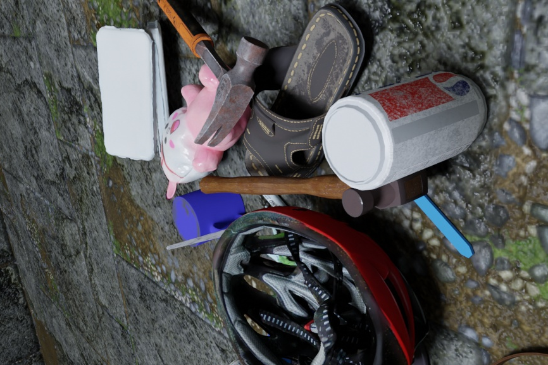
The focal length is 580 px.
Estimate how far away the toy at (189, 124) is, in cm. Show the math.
Edge pixels: (204, 64), (168, 199)
Actual size ≈ 20.1 cm
Size in the image = √((204 - 168)² + (199 - 64)²) = 140 px
Distance = focal length × actual size / size in the image = 580 × 20.1 / 140 = 83.3 cm
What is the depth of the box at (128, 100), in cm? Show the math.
Edge pixels: (128, 28), (139, 160)
Actual size ≈ 20.9 cm
Size in the image = √((139 - 128)² + (160 - 28)²) = 132 px
Distance = focal length × actual size / size in the image = 580 × 20.9 / 132 = 91.8 cm
